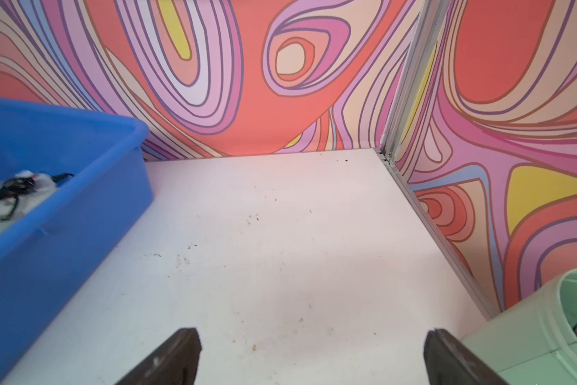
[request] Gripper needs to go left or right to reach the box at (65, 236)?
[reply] Left, that's it.
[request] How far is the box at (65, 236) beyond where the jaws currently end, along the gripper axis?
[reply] The box at (65, 236) is 16.4 centimetres ahead.
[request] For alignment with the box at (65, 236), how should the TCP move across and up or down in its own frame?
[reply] You'd move 29.2 centimetres to the left and 5.9 centimetres down.
